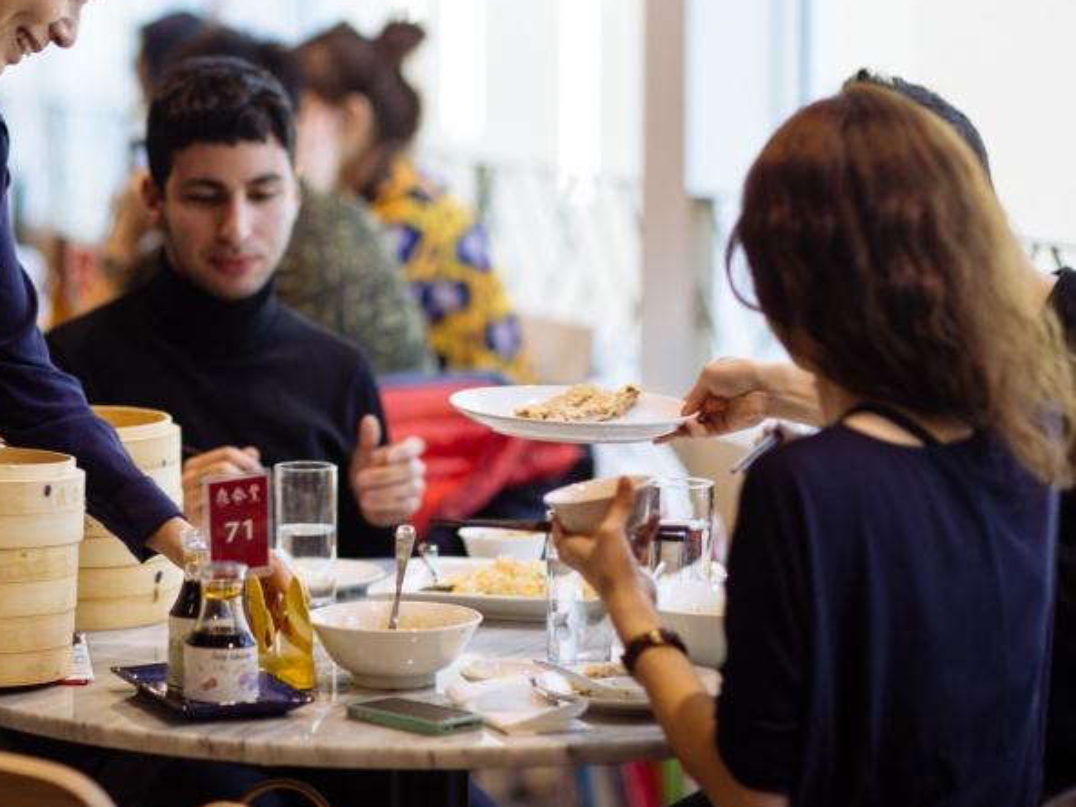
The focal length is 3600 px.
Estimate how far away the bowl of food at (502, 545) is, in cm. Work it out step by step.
Opposite edges: (459, 535), (545, 539)
Physical size ≈ 8.5 cm
Size in pixels = sqrt((545 - 459)^2 + (539 - 535)^2) = 86 px
Depth = focal length * physical size / size in pixels = 3600 * 8.5 / 86 = 355.8 cm
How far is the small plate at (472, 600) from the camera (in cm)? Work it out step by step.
Opposite edges: (370, 585), (545, 618)
Physical size ≈ 16.4 cm
Size in pixels = sqrt((545 - 370)^2 + (618 - 585)^2) = 178 px
Depth = focal length * physical size / size in pixels = 3600 * 16.4 / 178 = 331.7 cm
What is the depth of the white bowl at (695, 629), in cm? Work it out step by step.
Opposite edges: (694, 580), (694, 665)
Physical size ≈ 7.3 cm
Size in pixels = 665 - 580 = 85 px
Depth = focal length * physical size / size in pixels = 3600 * 7.3 / 85 = 309.2 cm
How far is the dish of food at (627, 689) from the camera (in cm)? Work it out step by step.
Opposite edges: (535, 685), (719, 694)
Physical size ≈ 15.4 cm
Size in pixels = sqrt((719 - 535)^2 + (694 - 685)^2) = 184 px
Depth = focal length * physical size / size in pixels = 3600 * 15.4 / 184 = 301.3 cm
